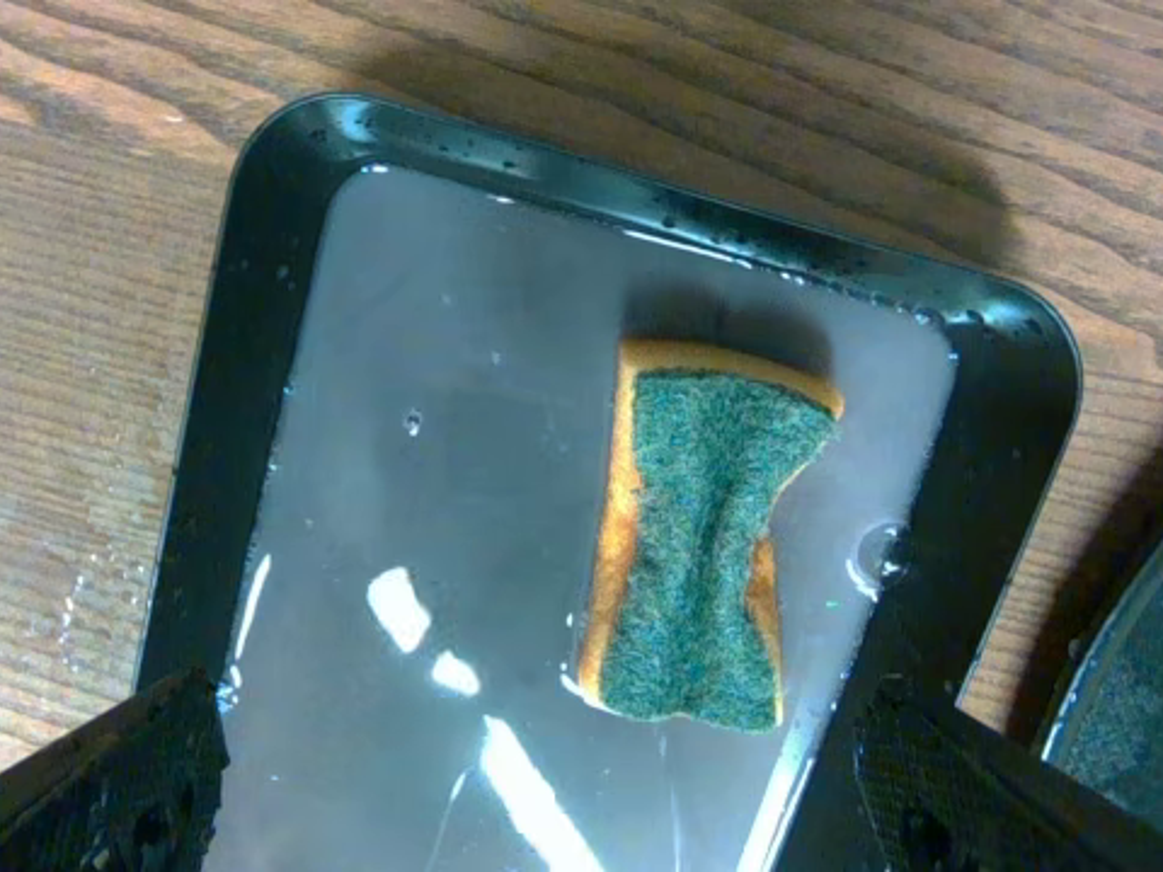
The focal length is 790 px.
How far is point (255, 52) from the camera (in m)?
0.200
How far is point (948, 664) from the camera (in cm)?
18.6
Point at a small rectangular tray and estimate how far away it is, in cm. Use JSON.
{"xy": [447, 257], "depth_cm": 20.6}
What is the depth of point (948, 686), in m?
0.184
